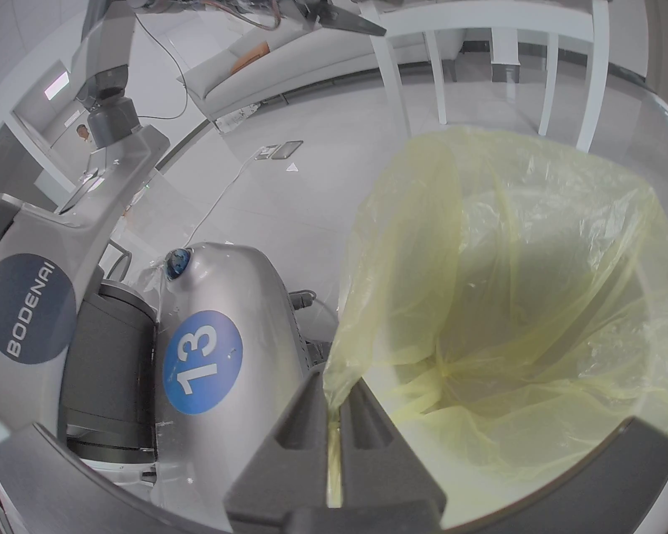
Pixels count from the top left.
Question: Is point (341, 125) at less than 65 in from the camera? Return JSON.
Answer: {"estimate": true}

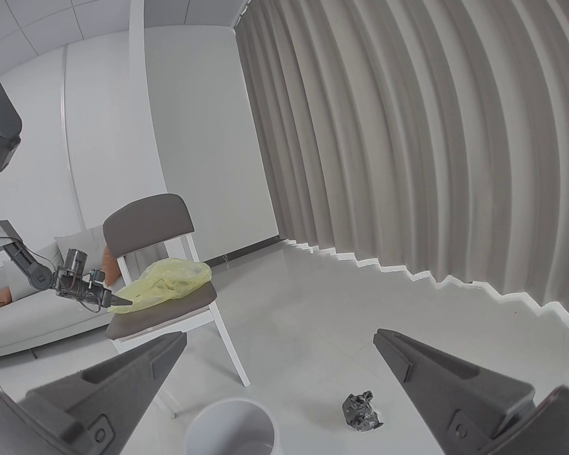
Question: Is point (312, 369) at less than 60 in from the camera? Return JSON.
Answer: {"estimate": true}

